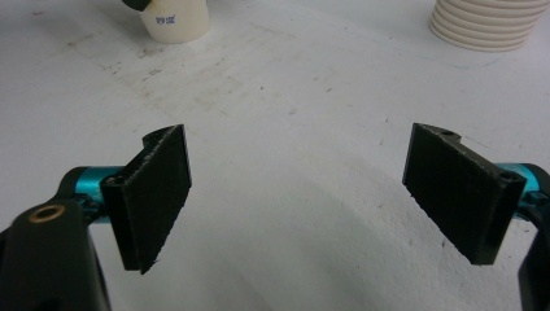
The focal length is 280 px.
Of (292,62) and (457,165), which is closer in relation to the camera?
(457,165)

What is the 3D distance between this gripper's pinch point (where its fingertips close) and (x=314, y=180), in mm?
30

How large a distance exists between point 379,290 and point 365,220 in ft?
0.095

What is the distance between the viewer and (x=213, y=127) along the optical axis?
0.167 meters

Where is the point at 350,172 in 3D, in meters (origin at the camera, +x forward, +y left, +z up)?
(0.141, -0.038, -0.009)

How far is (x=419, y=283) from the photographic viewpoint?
10.7 centimetres

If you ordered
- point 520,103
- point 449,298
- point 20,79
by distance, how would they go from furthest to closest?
point 20,79, point 520,103, point 449,298

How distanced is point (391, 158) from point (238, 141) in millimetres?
82

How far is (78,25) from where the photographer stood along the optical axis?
266mm

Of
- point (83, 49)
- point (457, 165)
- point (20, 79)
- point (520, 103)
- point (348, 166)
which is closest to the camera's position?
point (457, 165)

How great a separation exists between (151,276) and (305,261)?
63mm

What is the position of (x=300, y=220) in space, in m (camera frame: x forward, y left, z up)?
(0.126, -0.011, -0.029)

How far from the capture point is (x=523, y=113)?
16.2 cm

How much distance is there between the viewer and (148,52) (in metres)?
0.227

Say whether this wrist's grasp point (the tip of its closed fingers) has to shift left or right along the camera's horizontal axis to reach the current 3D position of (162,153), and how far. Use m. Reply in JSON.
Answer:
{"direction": "left", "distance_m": 0.043}

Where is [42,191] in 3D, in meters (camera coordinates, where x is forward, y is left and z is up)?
(0.143, 0.119, -0.018)

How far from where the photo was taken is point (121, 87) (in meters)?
0.198

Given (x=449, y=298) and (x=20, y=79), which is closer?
(x=449, y=298)

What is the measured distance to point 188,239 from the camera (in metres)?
0.123

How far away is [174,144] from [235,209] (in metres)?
0.050

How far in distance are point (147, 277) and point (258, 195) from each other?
2.28 inches

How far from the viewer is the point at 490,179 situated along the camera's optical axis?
0.227 feet

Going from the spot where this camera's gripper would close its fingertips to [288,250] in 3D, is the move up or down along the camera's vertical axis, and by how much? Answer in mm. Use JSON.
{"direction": "down", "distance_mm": 33}

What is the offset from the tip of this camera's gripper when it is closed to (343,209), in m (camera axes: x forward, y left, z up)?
(0.016, -0.022, -0.018)

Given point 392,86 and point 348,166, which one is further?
point 392,86

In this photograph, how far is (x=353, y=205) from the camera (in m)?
0.129
